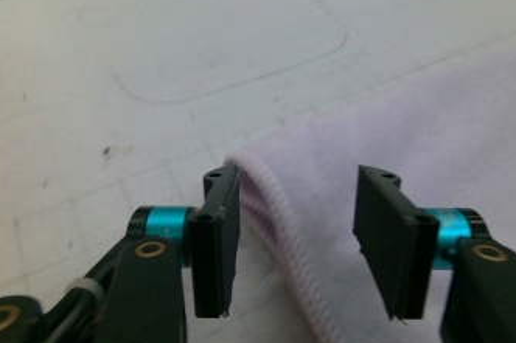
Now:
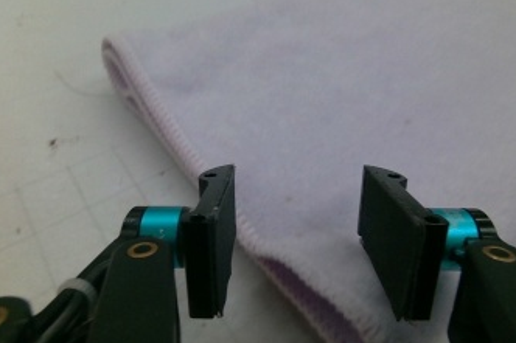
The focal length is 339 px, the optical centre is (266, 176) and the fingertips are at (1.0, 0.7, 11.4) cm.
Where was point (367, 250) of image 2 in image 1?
[443, 336]
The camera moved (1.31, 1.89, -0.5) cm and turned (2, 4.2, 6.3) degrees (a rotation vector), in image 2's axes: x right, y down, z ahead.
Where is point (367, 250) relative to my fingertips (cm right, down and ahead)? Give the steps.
Same point in image 1: (443, 336)
Lens distortion: small
Corrected for the turn = (443, 336) rotated by (-2, -4.2, -6.3) degrees = (432, 326)
Parallax in y = 326 - 250 = 76 px
Pixels from centre = 326 - 176 = 150 px
Depth = (focal length * move down - pixels from centre * move ahead) / parallax = (339 * 1.89 - 150 * (-0.5)) / 76 = (640.71 - (-75)) / 76 = 715.71 / 76 = 9.4 cm
Right of the camera = (x - centre x) * depth / focal length = (367 - 266) * 9.4 / 339 = 2.8 cm
Down from the camera = (y - centre y) * depth / focal length = (250 - 176) * 9.4 / 339 = 2.1 cm
Offset = (right, down, depth) - fingertips = (2.8, 2.1, 9.4) - (1.0, 0.7, 11.4) = (1.8, 1.4, -2.0) cm
Would the fingertips close on that exact spot? yes
